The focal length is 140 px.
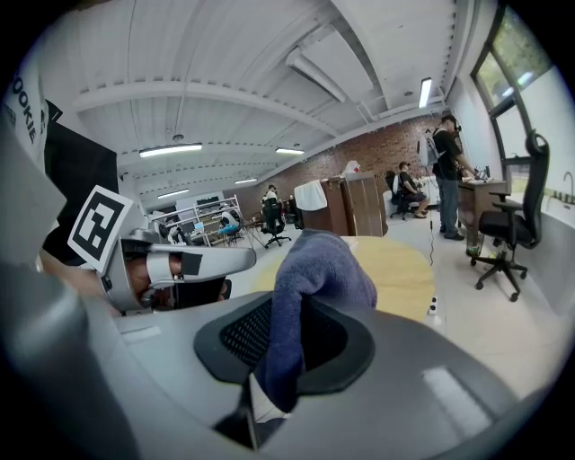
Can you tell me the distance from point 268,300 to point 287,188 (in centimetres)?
591.2

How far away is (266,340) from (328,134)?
500.6 cm

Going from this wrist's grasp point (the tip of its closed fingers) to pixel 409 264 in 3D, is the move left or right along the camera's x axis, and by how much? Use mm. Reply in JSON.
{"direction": "right", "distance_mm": 348}

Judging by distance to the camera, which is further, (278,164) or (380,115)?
(278,164)

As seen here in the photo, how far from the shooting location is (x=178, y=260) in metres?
0.11

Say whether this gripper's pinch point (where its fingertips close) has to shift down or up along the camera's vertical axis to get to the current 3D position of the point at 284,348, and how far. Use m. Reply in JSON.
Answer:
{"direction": "down", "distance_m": 0.036}

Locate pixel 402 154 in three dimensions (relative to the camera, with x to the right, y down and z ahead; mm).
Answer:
(3033, -1896, 2748)

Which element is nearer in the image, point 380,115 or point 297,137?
point 380,115

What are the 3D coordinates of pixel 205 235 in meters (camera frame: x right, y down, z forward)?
(-2.891, 0.386, 4.235)

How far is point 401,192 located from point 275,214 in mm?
2892

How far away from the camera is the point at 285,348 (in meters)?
0.08

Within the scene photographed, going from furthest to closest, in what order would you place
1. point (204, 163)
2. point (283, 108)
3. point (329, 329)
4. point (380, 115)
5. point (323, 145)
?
1. point (323, 145)
2. point (204, 163)
3. point (380, 115)
4. point (283, 108)
5. point (329, 329)

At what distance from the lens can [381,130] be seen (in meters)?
2.92

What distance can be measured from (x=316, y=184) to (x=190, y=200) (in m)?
5.64

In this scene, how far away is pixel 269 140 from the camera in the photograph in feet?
11.69

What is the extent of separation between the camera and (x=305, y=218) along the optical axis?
134.1cm

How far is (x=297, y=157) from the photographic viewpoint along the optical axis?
16.618 feet

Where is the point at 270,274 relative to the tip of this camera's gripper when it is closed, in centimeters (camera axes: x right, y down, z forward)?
(-6.4, 14.2, 40.2)

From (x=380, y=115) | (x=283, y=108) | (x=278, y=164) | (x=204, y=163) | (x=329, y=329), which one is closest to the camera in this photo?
(x=329, y=329)

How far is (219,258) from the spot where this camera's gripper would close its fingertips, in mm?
64

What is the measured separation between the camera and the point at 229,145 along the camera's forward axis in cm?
315.3

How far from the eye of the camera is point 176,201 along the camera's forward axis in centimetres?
442.5

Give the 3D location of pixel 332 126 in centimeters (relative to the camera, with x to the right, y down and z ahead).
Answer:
(128.2, -287.8, 333.7)

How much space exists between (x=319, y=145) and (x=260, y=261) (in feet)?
14.70

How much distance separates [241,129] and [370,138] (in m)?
3.56

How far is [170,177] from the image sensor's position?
350.6 centimetres
